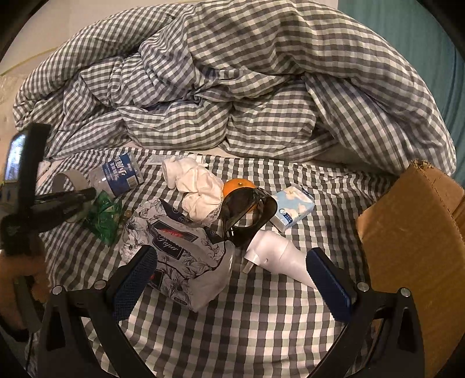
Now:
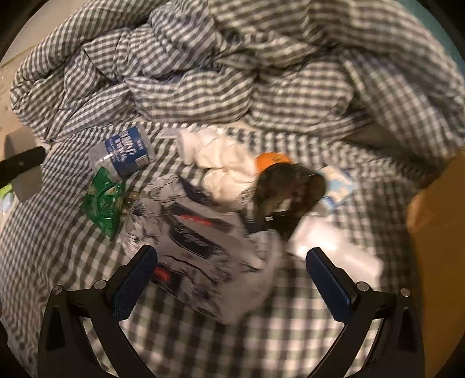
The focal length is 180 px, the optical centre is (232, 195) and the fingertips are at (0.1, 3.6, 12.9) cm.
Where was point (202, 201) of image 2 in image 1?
[180, 219]
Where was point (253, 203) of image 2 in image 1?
[221, 220]
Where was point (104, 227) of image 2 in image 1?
[103, 237]
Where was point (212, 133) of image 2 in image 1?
[191, 161]
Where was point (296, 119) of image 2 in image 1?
[266, 145]
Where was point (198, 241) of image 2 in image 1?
[172, 247]
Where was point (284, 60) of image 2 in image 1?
[255, 92]
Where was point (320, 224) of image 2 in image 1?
[270, 237]
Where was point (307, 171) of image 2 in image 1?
[264, 194]
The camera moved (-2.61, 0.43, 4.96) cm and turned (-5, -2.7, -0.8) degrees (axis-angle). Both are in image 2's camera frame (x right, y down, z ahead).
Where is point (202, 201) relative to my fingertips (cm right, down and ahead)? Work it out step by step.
Same point in image 1: (180, 219)
Lens distortion: too large to triangulate
Depth: about 14.0 cm
Right of the camera = (x - centre x) * depth / focal length = (202 - 232) * 14.0 / 180 = -2.3 cm
Down from the camera = (y - centre y) * depth / focal length = (201 - 195) * 14.0 / 180 = 0.5 cm
Offset = (right, down, depth) - fingertips = (-2.3, 0.5, 14.0) - (0.1, 3.6, 12.9) = (-2.4, -3.1, 1.1) cm
Is that point where the fingertips would close? no
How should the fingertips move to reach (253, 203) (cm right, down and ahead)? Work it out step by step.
Same point in image 1: (221, 220)
Lens distortion: small
Without the rotation = (221, 220) rotated by (5, 2.7, 0.8) degrees = (229, 204)
Disparity in x = 229 - 253 = -24 px
Pixels from centre = 229 - 232 = -3 px
Depth = (focal length * move right - pixels from centre * move ahead) / disparity = (180 * (-2.61) - (-3) * 4.96) / (-24) = (-469.8 - (-14.88)) / (-24) = -454.92 / (-24) = 19.0 cm
Right of the camera = (x - centre x) * depth / focal length = (253 - 232) * 19.0 / 180 = 2.2 cm
Down from the camera = (y - centre y) * depth / focal length = (203 - 195) * 19.0 / 180 = 0.8 cm
Offset = (right, down, depth) - fingertips = (2.2, 0.8, 19.0) - (0.1, 3.6, 12.9) = (2.1, -2.8, 6.1) cm
Is that point where the fingertips would close? no
